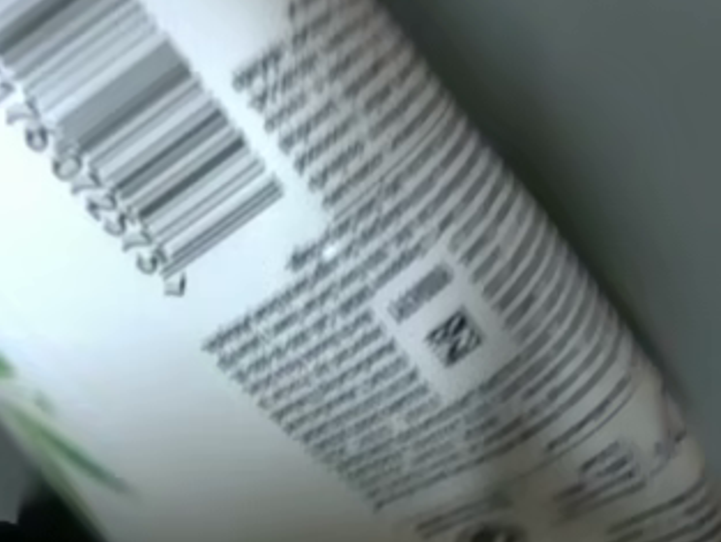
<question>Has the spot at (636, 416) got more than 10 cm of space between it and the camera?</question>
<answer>no</answer>
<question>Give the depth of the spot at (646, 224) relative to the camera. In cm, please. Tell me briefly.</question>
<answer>In camera coordinates, the spot at (646, 224) has a depth of 11.9 cm.</answer>
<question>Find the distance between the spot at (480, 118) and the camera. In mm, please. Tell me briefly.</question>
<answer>The camera sees the spot at (480, 118) at a depth of 113 mm.</answer>
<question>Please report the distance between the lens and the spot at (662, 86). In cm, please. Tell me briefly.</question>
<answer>The distance between the lens and the spot at (662, 86) is 11.8 cm.</answer>
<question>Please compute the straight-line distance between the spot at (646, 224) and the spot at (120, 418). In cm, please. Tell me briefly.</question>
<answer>The real-world distance between the spot at (646, 224) and the spot at (120, 418) is approximately 8.8 cm.</answer>
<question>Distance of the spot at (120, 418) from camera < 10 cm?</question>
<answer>yes</answer>
